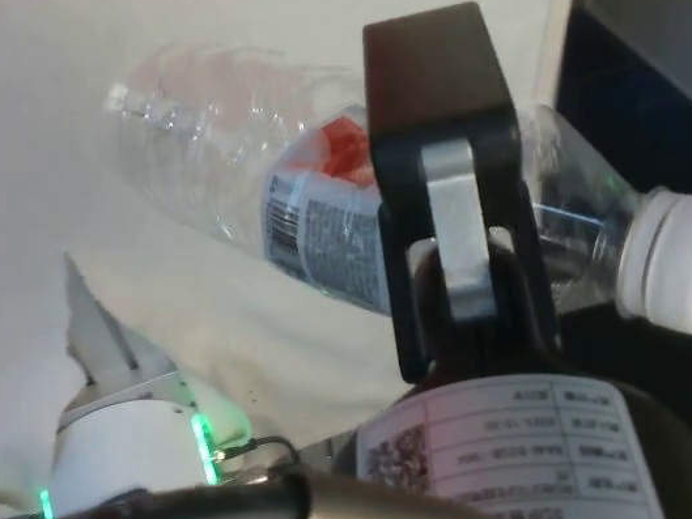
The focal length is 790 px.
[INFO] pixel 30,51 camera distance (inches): 19
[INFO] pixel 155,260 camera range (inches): 26
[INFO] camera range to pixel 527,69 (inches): 26
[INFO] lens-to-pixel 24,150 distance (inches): 21
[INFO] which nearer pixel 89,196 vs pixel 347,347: pixel 89,196
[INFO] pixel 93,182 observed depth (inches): 23
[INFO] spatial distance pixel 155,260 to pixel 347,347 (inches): 10
